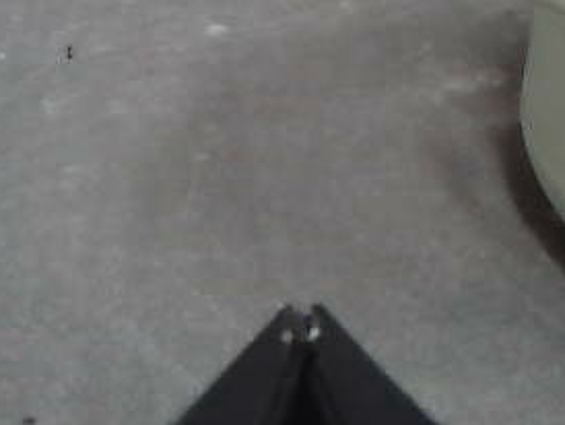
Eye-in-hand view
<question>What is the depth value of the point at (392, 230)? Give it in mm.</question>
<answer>about 353 millimetres</answer>
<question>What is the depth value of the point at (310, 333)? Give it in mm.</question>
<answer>about 122 millimetres</answer>
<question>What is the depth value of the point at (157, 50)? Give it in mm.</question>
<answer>about 487 millimetres</answer>
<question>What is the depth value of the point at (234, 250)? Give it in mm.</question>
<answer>about 347 millimetres</answer>
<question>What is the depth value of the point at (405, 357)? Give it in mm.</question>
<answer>about 300 millimetres</answer>
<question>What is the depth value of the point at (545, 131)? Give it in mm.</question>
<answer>about 311 millimetres</answer>
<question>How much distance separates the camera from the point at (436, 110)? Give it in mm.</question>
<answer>about 423 millimetres</answer>
